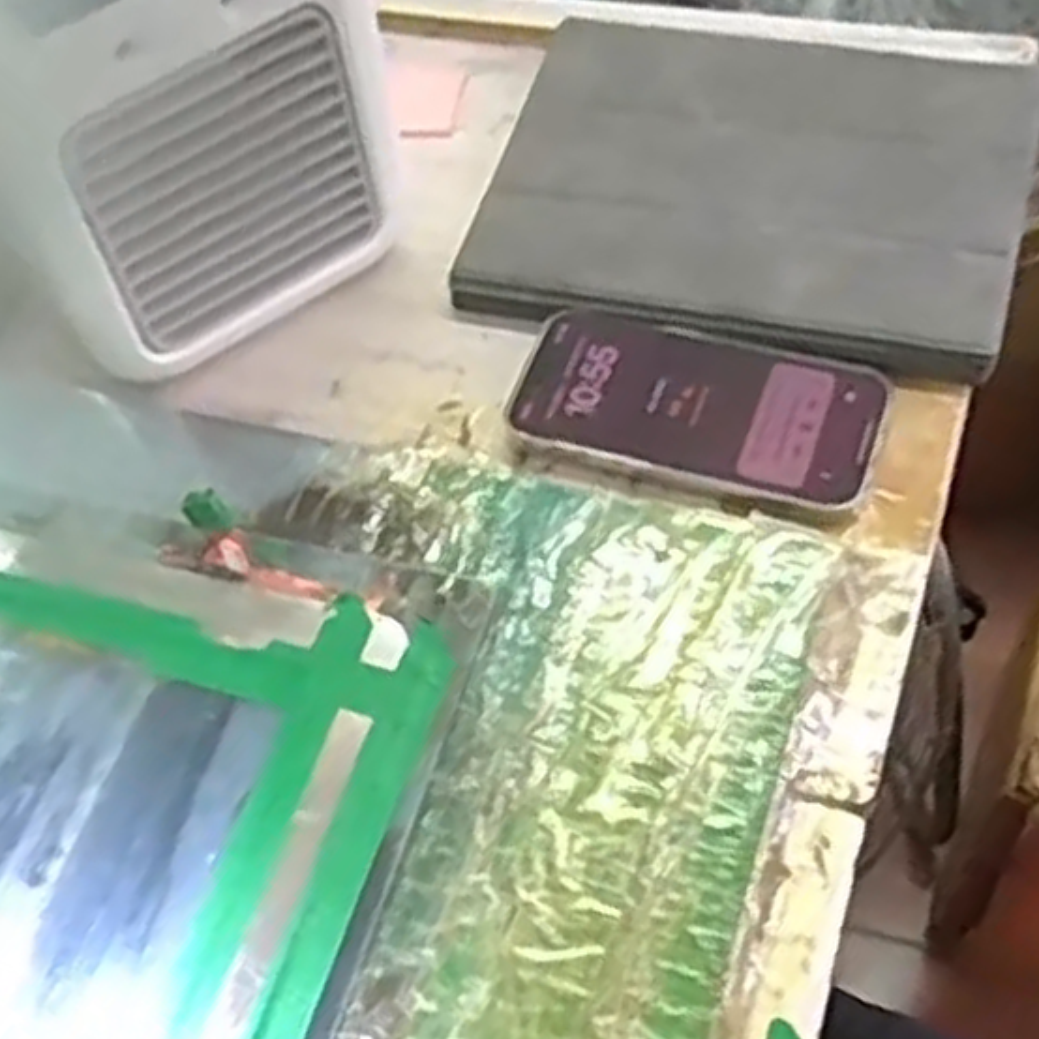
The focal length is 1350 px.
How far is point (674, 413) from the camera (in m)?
0.544
